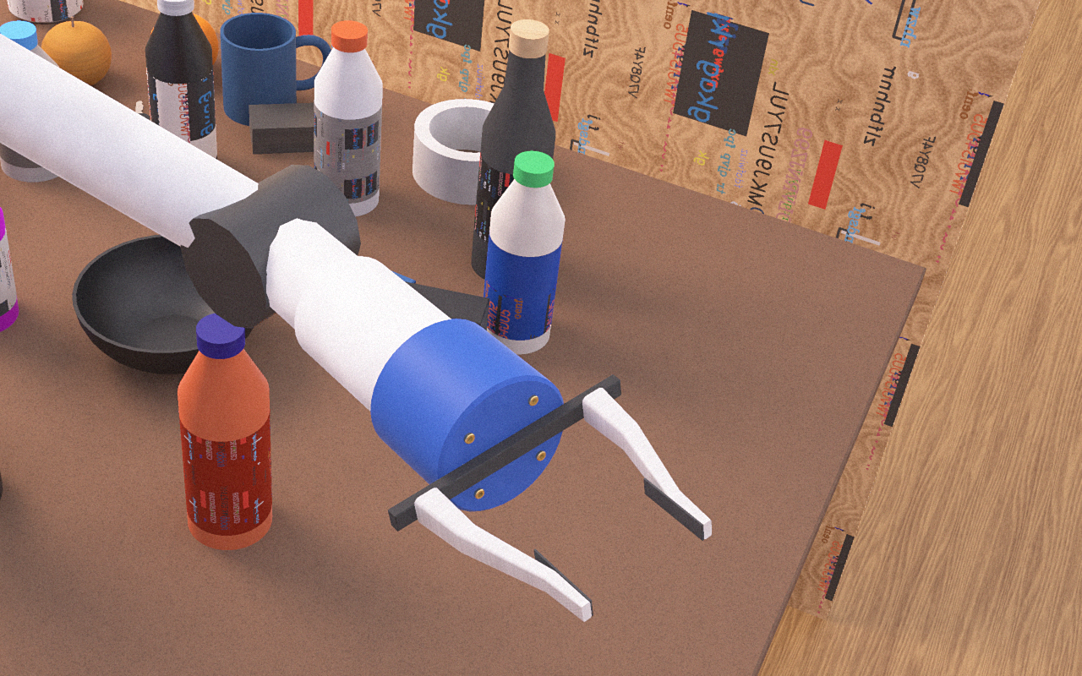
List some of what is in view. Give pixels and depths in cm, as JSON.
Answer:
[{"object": "bottle", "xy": [226, 440], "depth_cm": 98.9}]

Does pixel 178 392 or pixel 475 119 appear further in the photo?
pixel 475 119

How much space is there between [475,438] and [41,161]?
0.950 feet

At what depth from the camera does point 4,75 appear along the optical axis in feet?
2.491

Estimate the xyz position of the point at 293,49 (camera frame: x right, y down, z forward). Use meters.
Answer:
(-0.231, -0.270, 1.428)

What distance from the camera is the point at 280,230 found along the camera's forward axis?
0.762m

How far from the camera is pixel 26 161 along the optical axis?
1.339 meters

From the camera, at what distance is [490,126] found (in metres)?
1.224

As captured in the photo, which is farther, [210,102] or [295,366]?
[210,102]

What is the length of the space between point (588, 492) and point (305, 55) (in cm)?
94.4

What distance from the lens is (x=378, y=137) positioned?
4.351ft

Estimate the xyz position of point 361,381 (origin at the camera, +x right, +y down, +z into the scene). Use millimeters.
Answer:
(-81, 20, 691)

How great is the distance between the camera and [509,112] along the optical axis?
47.62 inches

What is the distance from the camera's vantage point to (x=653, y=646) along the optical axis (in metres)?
1.031

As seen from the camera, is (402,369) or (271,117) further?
(271,117)

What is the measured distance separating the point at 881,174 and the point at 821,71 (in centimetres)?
13.4

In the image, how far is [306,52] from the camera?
1885mm

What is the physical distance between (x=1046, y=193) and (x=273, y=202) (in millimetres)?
2443
